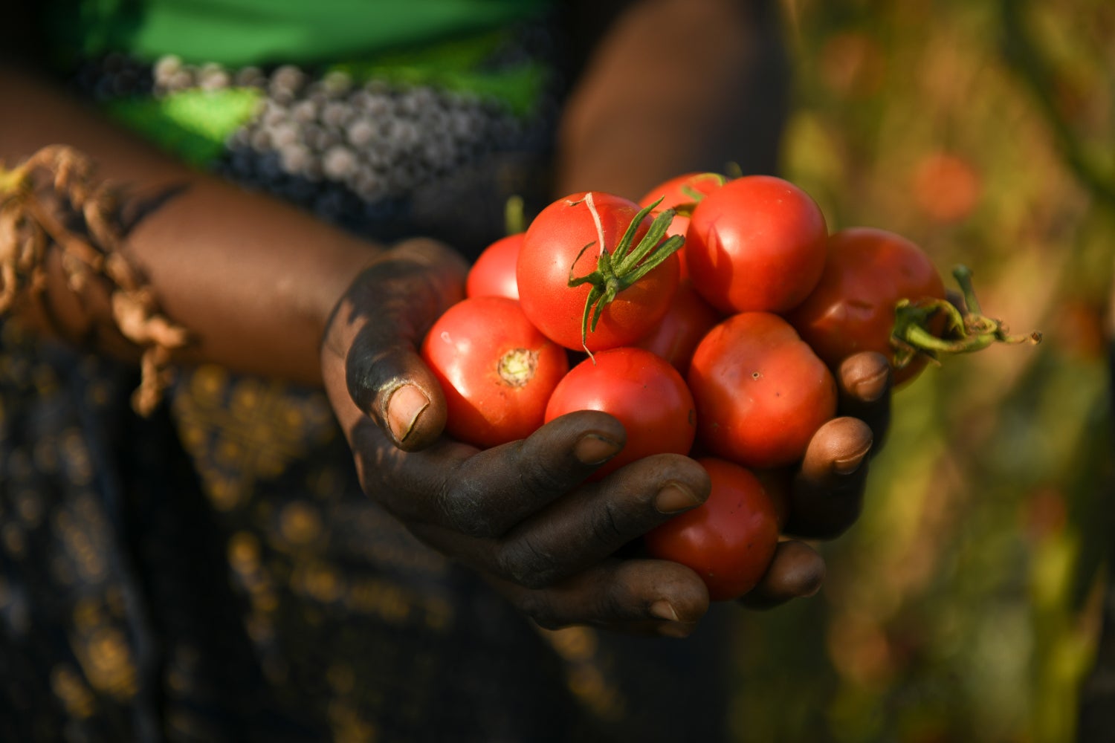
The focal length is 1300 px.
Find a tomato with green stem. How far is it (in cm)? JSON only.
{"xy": [891, 305], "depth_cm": 45.2}
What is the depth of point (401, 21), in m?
0.59
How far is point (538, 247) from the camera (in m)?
0.43
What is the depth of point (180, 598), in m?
0.59
